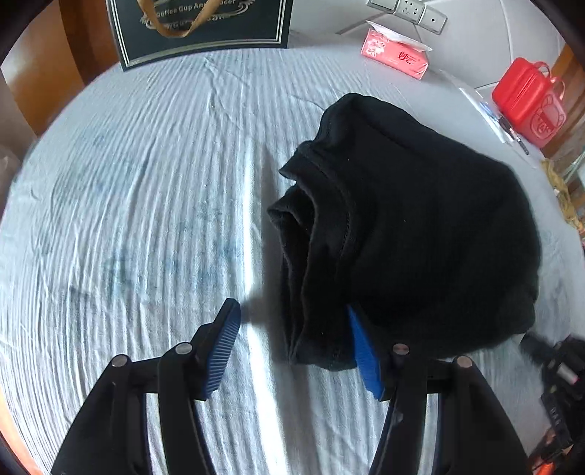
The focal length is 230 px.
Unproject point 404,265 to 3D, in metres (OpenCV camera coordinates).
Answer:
(0.065, 0.016, 0.122)

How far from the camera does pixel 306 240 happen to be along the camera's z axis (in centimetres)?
12.8

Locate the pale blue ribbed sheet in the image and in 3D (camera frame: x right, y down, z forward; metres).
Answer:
[122, 199], at (-0.133, -0.031, 0.143)

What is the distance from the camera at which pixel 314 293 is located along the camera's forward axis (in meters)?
0.12

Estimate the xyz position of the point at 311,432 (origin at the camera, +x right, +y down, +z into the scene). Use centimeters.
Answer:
(1.2, 11.5, 9.9)

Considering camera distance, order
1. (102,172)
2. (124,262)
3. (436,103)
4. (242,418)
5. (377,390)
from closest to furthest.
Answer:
(377,390) → (242,418) → (124,262) → (102,172) → (436,103)

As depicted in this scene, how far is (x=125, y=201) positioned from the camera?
142 mm

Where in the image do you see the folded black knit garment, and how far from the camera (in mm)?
(409, 225), 127 mm

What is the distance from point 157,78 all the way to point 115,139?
0.13 m

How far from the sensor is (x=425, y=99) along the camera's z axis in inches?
10.54

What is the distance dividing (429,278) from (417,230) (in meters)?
0.03

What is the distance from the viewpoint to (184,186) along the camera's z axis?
0.15 metres

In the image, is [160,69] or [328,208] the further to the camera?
[160,69]

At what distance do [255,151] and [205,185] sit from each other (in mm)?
48

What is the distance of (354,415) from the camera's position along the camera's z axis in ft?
0.34

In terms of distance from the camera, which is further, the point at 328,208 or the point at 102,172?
the point at 102,172

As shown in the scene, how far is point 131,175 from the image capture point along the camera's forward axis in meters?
0.15

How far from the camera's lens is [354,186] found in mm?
128

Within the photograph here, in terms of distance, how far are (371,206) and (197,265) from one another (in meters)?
0.11
